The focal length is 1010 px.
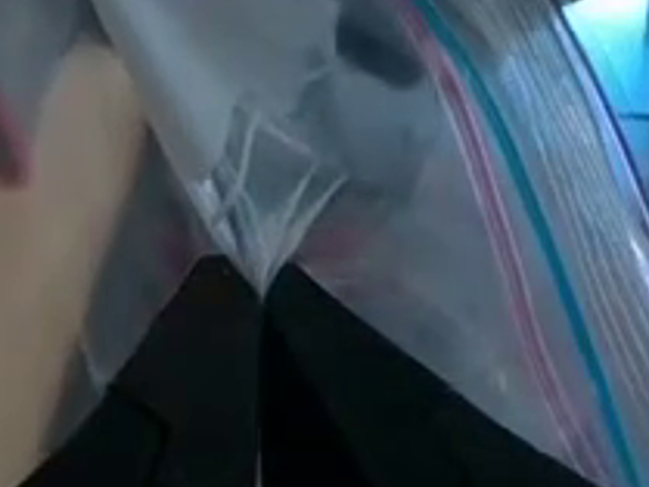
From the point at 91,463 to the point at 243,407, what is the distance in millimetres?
13

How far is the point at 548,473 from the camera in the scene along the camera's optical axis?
0.066 m

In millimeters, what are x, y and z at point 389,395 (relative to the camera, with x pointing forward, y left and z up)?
(74, -4, -10)

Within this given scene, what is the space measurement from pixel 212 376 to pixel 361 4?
0.072 meters

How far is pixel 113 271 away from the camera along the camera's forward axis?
0.596m

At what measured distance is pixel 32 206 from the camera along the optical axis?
1.604ft

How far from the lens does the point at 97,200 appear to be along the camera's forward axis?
56.6cm

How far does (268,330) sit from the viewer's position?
8.7 centimetres

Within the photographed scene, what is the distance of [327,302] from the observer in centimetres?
9.0

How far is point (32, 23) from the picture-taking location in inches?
17.24

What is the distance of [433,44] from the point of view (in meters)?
0.138

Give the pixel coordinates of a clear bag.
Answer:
(386,119)

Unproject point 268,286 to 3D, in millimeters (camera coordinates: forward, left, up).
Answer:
(94, 5, -4)
